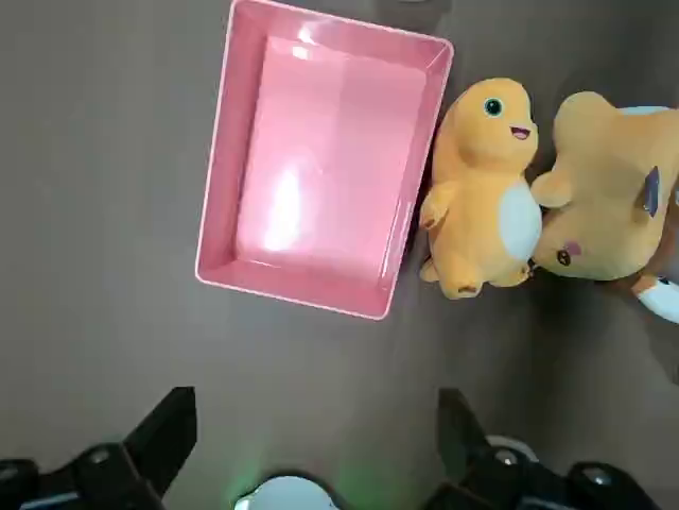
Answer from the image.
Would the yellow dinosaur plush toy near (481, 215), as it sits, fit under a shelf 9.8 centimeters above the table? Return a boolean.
false

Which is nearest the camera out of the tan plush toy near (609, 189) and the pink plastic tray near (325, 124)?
tan plush toy

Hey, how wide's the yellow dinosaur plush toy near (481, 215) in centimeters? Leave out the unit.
10.7

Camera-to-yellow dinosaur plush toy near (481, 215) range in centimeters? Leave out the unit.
45.2

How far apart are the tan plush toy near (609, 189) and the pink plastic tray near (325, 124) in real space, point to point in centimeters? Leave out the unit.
34.3

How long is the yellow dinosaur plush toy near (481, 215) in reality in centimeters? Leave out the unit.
23.0

